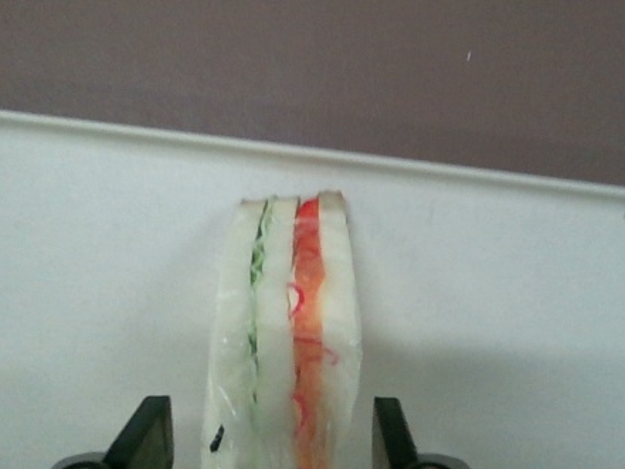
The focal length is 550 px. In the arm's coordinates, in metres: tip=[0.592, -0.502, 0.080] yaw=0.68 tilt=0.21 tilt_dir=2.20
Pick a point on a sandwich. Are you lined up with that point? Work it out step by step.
Sandwich: at (284, 380)
Spot straight below the gripper: (280, 395)
Error right in the picture ≈ 0.002 m
Error up in the picture ≈ 0.005 m
Picture right, in the arm's axes = (cos(yaw), sin(yaw)) = (cos(0.68), sin(0.68)) = (0.778, 0.629)
Picture up, in the arm's axes = (-sin(yaw), cos(yaw)) = (-0.629, 0.778)
Move = error right × picture right + error up × picture up = 0.002 × (0.778, 0.629) + 0.005 × (-0.629, 0.778) = (-0.002, 0.005) m
Goal = tip + move = (0.592, -0.502) + (-0.002, 0.005) = (0.590, -0.497) m
Distance to move = √((-0.002)² + 0.005²) = 0.005 m
Lined up (within 0.02 m)? 0.005 < 0.02, so yes
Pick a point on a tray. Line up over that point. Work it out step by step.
Tray: at (43, 265)
Spot straight below the gripper: (280, 395)
Error right in the picture ≈ -0.108 m
Error up in the picture ≈ 0.048 m
Picture right, in the arm's axes = (cos(yaw), sin(yaw)) = (cos(0.68), sin(0.68)) = (0.778, 0.629)
Picture up, in the arm's axes = (-sin(yaw), cos(yaw)) = (-0.629, 0.778)
Move = error right × picture right + error up × picture up = -0.108 × (0.778, 0.629) + 0.048 × (-0.629, 0.778) = (-0.114, -0.031) m
Goal = tip + move = (0.592, -0.502) + (-0.114, -0.031) = (0.478, -0.533) m
Distance to move = √((-0.114)² + (-0.031)²) = 0.118 m
Lined up already (within 0.02 m)? 0.118 ≥ 0.02, so no
